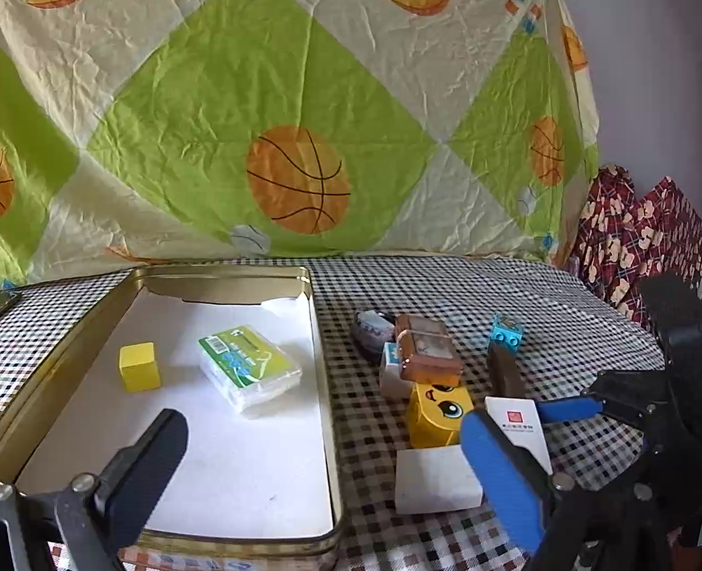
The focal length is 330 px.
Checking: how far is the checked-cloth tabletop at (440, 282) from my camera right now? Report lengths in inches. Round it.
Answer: 19 inches
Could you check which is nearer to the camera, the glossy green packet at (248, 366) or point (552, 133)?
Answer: the glossy green packet at (248, 366)
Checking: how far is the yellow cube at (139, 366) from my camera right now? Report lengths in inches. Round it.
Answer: 8 inches
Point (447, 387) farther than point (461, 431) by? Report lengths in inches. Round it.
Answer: 4 inches
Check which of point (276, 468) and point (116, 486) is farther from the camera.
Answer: point (276, 468)
